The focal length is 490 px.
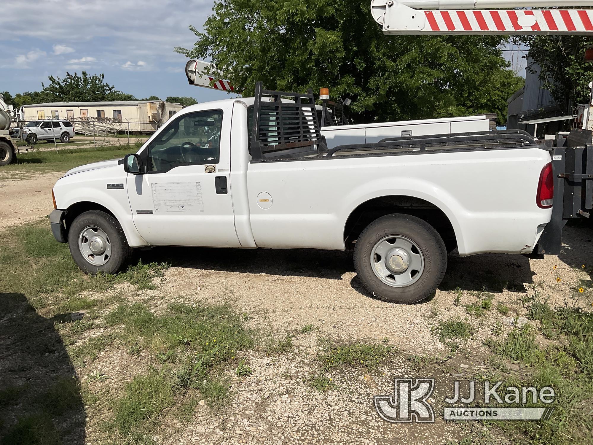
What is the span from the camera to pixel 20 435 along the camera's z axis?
9.95 feet

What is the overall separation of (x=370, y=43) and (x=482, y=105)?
3907 cm

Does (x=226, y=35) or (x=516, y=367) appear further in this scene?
(x=226, y=35)

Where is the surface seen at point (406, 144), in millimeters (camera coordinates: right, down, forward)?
(1091, -769, 4852)

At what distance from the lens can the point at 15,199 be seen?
12.2 m

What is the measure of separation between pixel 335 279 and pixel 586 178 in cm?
268

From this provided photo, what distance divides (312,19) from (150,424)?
34.2 ft

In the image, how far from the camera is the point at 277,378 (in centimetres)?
360

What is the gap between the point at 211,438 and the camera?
9.87 feet

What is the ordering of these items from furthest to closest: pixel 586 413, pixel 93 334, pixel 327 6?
pixel 327 6
pixel 93 334
pixel 586 413

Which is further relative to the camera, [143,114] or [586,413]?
[143,114]

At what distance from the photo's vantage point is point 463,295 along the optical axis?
16.4 ft

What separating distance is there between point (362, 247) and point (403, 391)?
5.47 ft

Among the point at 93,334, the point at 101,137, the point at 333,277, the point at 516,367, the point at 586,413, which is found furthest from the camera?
the point at 101,137

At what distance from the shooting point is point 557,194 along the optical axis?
4.33 m

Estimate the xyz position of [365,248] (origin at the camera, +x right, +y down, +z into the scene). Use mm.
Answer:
(668, 250, 4742)

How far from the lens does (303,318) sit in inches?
181

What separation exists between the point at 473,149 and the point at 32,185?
14.2 metres

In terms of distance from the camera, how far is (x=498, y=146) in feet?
13.8

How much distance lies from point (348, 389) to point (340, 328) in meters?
0.93

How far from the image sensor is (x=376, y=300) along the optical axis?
4.92m

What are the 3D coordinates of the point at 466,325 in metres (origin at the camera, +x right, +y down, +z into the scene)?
(1.47, 0.89, 4.23)

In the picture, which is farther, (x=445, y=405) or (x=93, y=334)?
(x=93, y=334)
